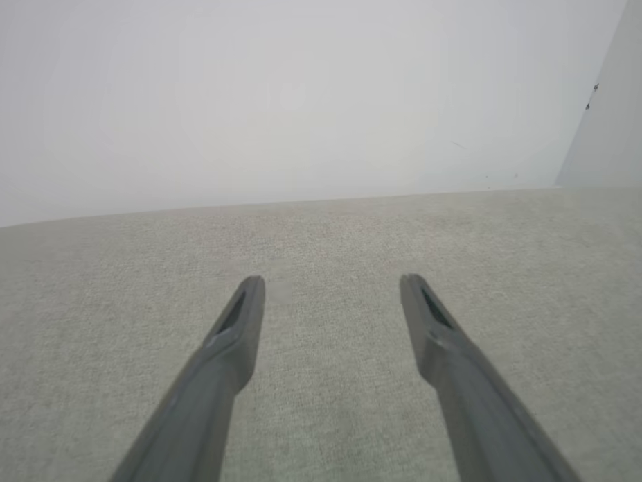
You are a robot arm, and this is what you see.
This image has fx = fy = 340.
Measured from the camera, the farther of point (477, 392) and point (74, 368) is point (74, 368).
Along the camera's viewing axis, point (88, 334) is 23.3 centimetres out.
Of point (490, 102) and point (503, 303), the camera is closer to point (503, 303).
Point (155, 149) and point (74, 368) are 36.9 centimetres apart.
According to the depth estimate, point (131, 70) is 44.4 centimetres from the camera.
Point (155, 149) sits 50.0 centimetres from the camera.
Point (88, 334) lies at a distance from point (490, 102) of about 65.5 centimetres.
